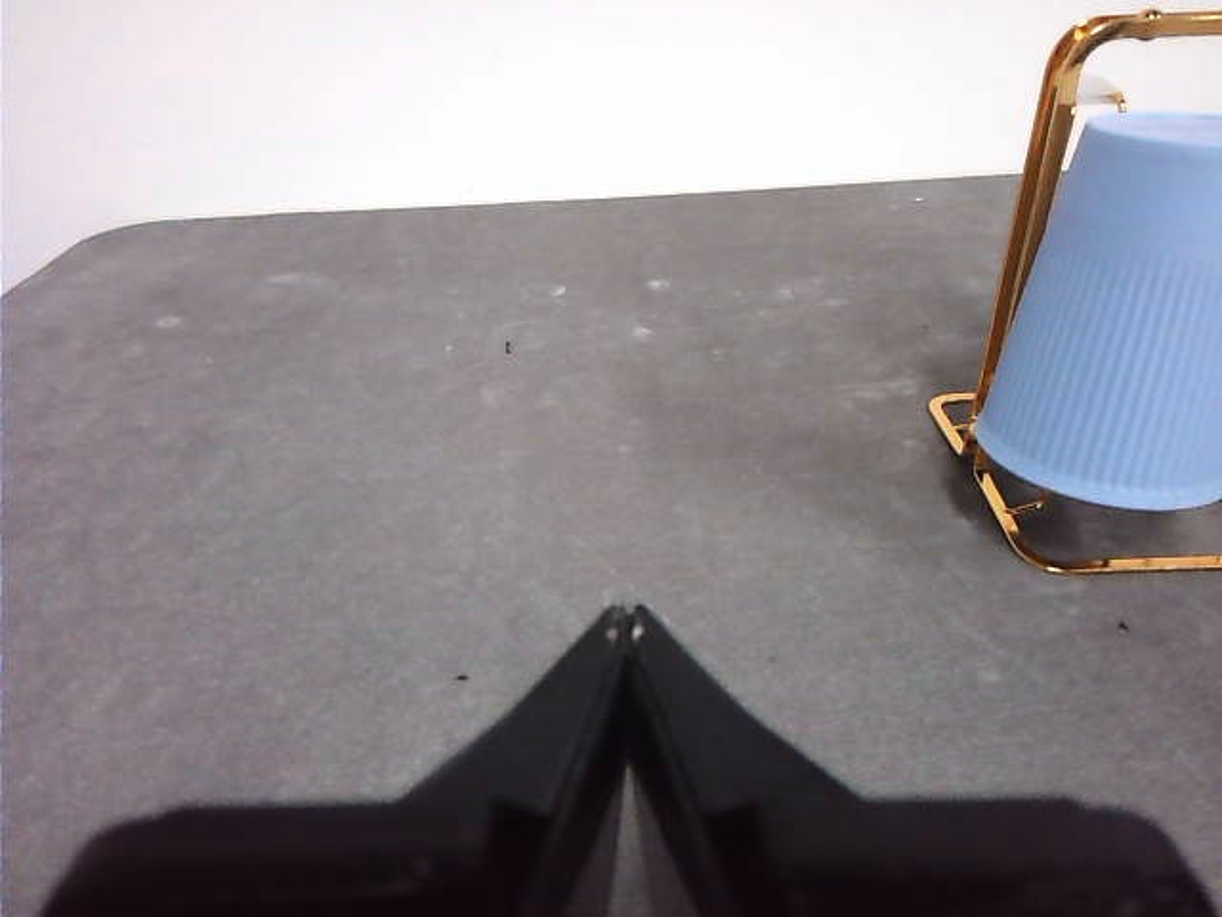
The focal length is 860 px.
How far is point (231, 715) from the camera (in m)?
0.270
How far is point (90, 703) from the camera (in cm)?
27.6
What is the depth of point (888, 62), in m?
0.680
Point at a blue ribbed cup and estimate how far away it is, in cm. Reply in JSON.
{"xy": [1100, 411], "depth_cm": 26.6}
